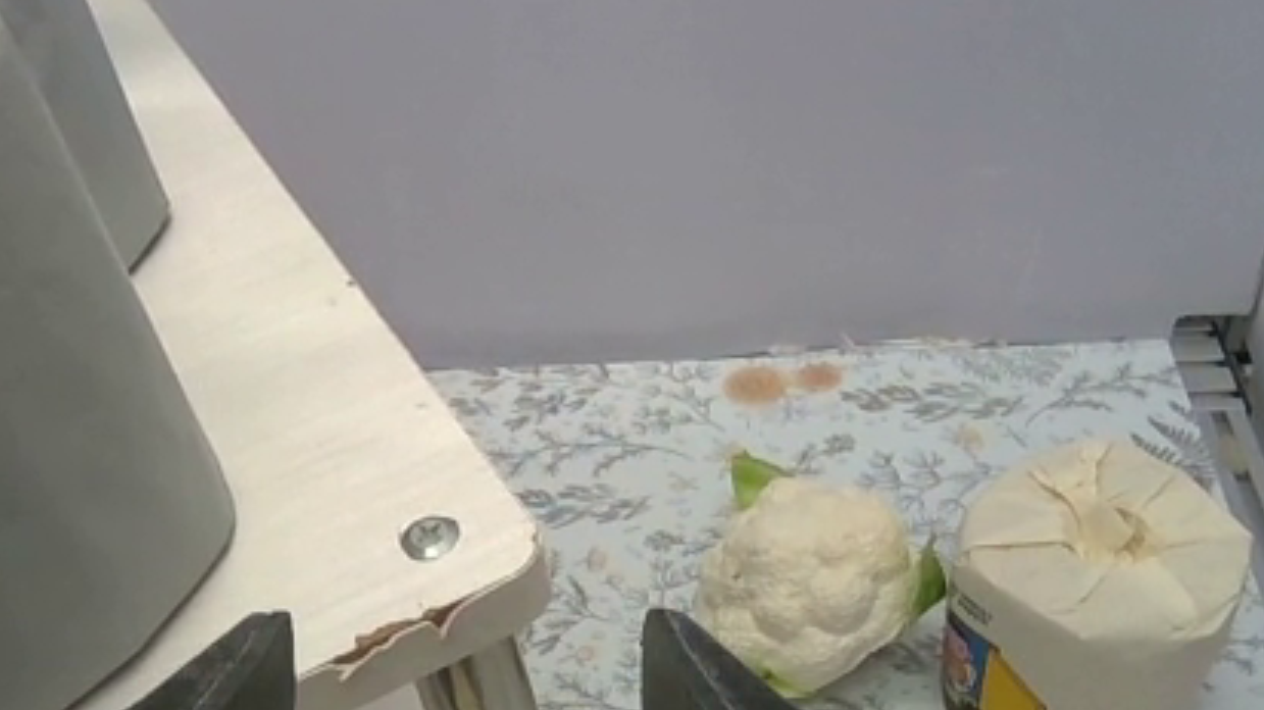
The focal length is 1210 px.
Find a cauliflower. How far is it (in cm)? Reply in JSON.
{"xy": [812, 579], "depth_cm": 55.9}
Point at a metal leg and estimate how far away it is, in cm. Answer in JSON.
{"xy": [478, 702], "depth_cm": 25.7}
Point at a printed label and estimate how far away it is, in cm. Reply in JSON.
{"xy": [987, 699], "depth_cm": 53.7}
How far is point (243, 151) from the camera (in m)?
0.38
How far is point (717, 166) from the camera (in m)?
0.74
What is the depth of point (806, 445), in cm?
73.5
